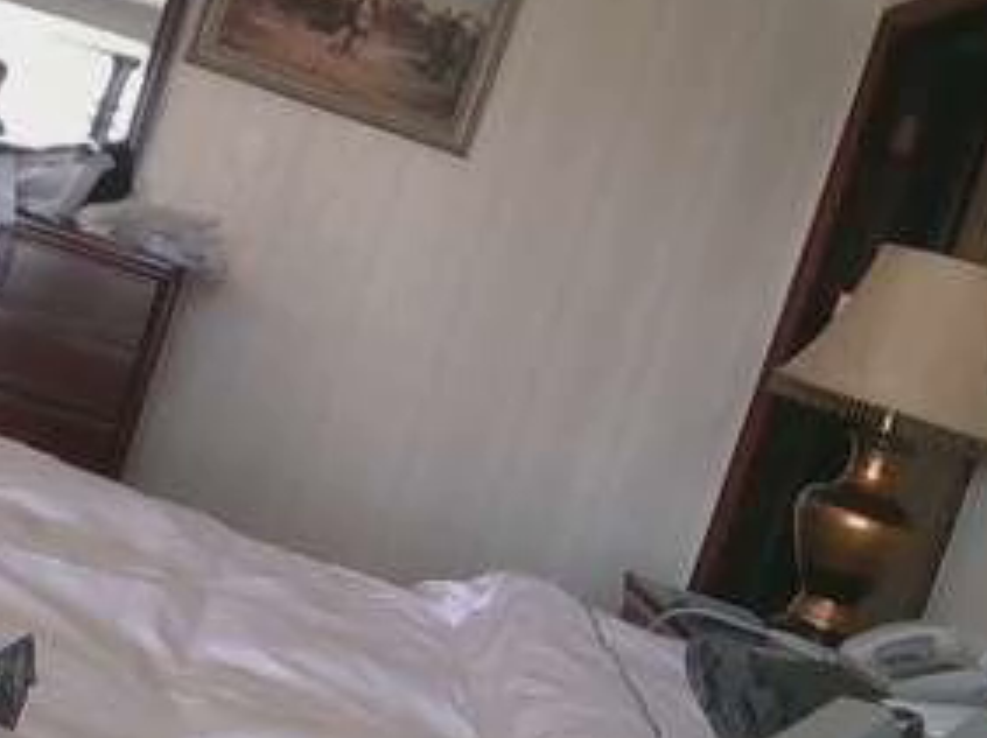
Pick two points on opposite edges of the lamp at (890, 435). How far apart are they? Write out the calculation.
Real size ≈ 57.1 cm
Edges: (890, 246), (890, 561)
Apparent size = 561 − 246 = 315 px
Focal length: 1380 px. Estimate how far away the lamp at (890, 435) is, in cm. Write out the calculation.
Depth = focal length × real size ÷ apparent size = 1380 × 57.1 ÷ 315 = 250.2 cm
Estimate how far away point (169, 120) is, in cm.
374.8
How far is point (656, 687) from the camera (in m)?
1.403
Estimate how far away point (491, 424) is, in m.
3.826
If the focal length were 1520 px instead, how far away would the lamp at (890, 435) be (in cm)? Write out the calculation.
Depth = focal length × real size ÷ apparent size = 1520 × 57.1 ÷ 315 = 275.5 cm
